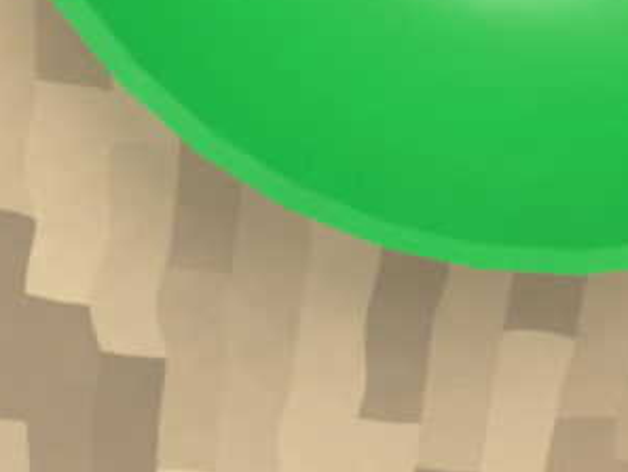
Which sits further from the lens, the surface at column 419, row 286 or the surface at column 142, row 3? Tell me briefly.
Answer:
Looks like the surface at column 419, row 286.
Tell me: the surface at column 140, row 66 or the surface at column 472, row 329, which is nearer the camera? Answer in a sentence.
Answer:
The closer one is the surface at column 140, row 66.
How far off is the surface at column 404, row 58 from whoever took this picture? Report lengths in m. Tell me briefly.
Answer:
Estimated at 0.165 m.
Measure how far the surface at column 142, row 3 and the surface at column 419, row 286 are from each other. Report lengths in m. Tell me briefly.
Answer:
Roughly 0.067 m in a straight line.
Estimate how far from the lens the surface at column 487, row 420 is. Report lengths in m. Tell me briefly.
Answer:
About 0.198 m from the camera.
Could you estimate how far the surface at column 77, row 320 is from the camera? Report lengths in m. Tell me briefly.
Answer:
Approximately 0.194 m.
